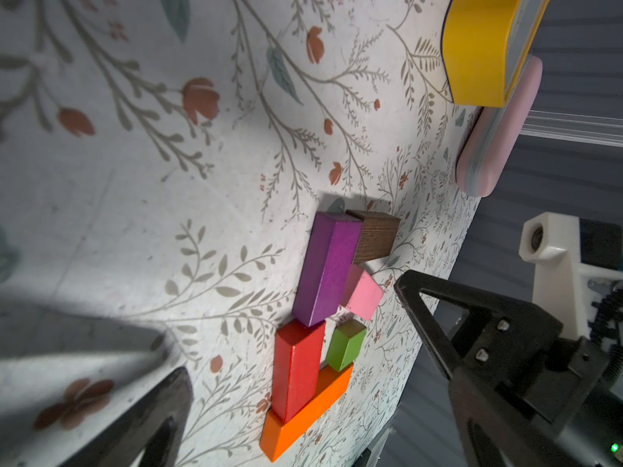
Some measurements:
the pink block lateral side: Right
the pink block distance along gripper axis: 8.4 cm
